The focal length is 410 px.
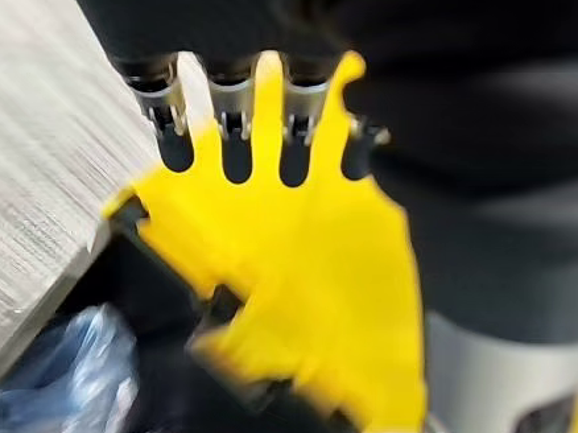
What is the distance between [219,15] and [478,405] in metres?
0.09

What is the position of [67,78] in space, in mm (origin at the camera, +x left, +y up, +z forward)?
(369, 229, 718)

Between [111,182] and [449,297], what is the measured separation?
71.6 cm

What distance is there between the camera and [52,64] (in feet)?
2.32

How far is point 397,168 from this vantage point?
6.3cm

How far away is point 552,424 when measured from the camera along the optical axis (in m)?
0.08

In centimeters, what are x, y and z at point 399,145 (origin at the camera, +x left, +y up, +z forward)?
(-1.6, 1.0, 6.2)

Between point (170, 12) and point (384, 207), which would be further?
point (384, 207)

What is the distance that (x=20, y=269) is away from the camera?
1.850 feet

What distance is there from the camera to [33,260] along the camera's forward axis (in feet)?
1.90

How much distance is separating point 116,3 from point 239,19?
0.073ft

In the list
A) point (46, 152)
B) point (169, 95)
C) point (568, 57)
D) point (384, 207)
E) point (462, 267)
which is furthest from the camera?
point (46, 152)

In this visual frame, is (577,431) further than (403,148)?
Yes

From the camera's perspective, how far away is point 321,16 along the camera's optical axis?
6.4 centimetres

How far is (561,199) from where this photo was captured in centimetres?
4.9

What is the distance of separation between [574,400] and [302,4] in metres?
0.09

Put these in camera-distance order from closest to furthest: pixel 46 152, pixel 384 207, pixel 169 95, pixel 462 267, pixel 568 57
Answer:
pixel 568 57, pixel 462 267, pixel 169 95, pixel 384 207, pixel 46 152

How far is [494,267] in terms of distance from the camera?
0.200 feet

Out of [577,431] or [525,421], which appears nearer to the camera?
[525,421]

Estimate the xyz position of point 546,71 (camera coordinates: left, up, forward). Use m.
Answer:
(-0.027, 0.015, 0.044)

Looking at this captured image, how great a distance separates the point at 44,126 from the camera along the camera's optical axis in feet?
2.17

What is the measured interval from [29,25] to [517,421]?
0.86 m

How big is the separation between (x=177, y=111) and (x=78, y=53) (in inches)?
28.65
